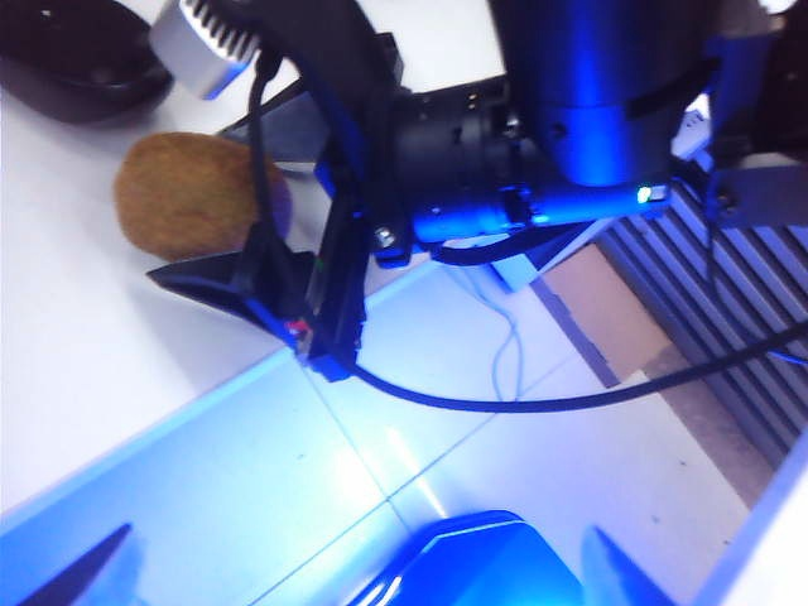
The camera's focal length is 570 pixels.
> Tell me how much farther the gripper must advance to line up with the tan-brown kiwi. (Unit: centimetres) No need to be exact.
about 16 cm
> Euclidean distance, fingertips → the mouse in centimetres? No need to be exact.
about 24 cm
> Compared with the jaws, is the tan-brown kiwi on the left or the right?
left
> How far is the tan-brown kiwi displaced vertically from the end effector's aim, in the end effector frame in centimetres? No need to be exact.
up 1 cm
